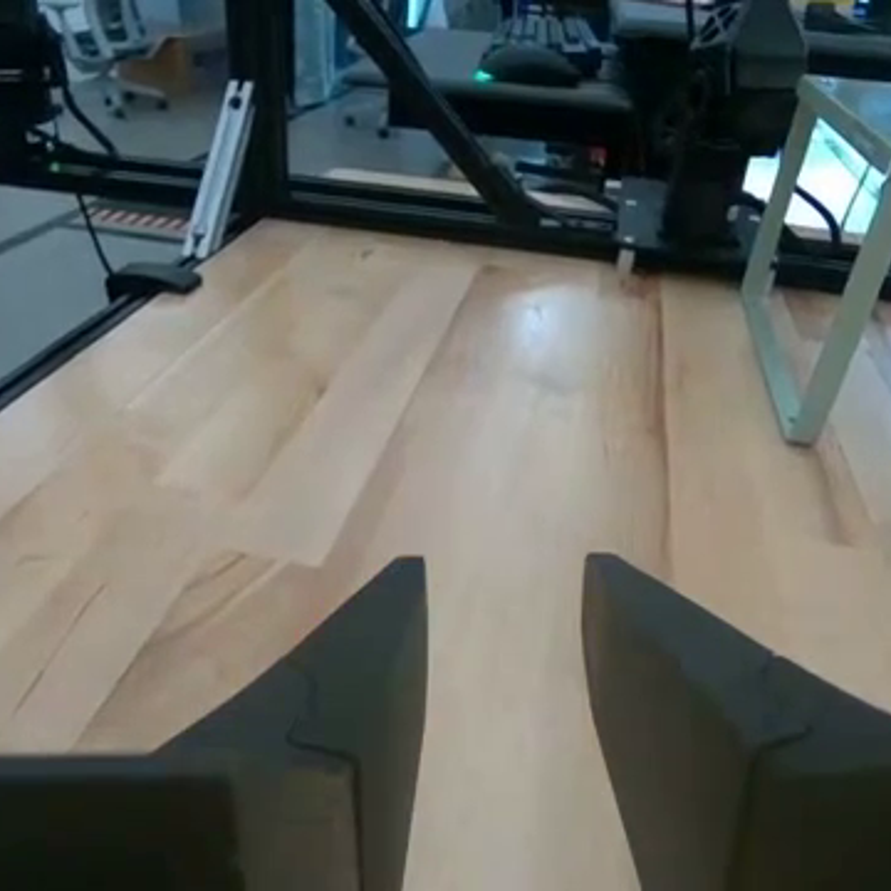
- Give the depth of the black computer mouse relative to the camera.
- 958 millimetres
